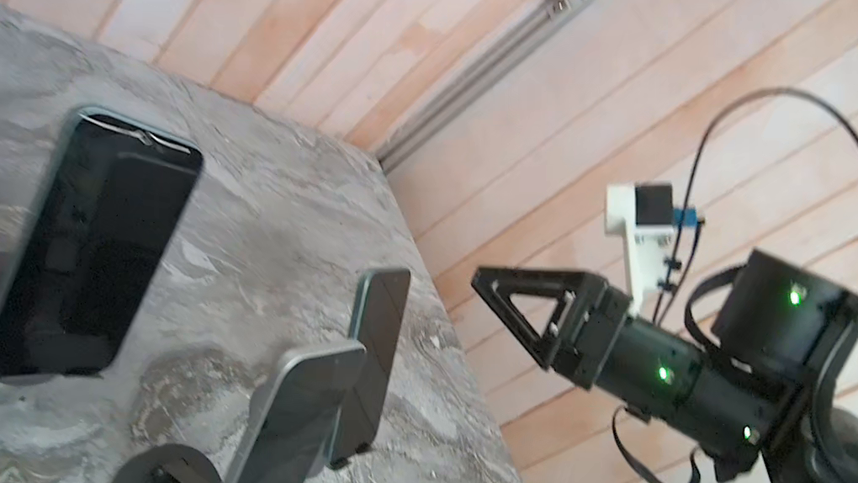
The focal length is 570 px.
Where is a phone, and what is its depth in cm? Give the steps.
Position in the image: (122, 176)
Edge pixels: (42, 373), (143, 124)
Size in the image = sqrt((143 - 42)^2 + (373 - 124)^2) = 269 px
Actual size ≈ 13.7 cm
Distance = focal length * actual size / size in the image = 570 * 13.7 / 269 = 29.0 cm
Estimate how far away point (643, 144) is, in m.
0.747
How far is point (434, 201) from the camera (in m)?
0.880
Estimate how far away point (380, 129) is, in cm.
85.7
